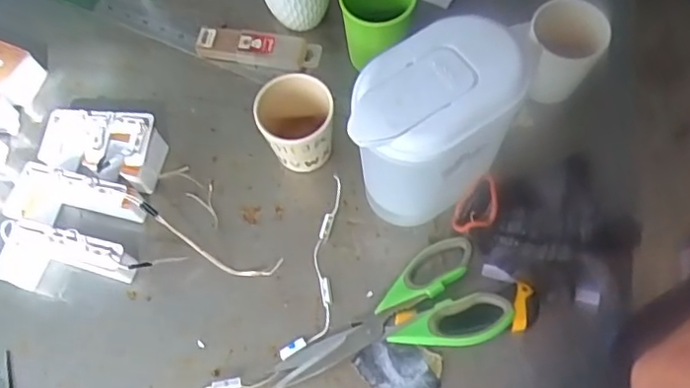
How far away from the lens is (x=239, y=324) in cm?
56.6

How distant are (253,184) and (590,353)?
0.35m

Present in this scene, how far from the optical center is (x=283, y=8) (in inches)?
25.07

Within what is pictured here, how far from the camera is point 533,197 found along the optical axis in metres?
0.57

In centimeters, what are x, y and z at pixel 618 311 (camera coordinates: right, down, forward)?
(24.3, 10.5, 53.6)

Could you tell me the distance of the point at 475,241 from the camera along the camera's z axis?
0.57m

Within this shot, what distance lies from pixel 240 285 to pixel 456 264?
20.8cm

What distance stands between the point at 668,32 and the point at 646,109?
0.20 m

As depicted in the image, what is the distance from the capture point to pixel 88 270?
597mm

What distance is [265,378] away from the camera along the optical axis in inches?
21.35

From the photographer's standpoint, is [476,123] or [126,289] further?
[126,289]

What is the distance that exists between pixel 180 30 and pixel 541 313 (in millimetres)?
508

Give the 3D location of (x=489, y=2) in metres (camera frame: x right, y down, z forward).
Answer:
(0.194, -0.258, 0.810)

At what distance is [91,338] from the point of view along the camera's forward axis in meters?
0.57

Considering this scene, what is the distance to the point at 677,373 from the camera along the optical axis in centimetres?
22.3

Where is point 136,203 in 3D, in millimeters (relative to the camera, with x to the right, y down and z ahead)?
(-199, 9, 574)

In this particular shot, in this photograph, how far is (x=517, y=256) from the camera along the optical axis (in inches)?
22.01

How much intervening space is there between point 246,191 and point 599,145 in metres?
1.17

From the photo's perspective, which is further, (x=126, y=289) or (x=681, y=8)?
(x=681, y=8)

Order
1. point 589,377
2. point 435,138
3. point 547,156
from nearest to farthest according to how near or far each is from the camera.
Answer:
1. point 435,138
2. point 589,377
3. point 547,156

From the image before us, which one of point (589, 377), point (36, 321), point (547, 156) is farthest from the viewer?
point (547, 156)

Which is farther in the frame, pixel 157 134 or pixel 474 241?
pixel 157 134

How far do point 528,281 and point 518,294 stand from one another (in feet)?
0.05
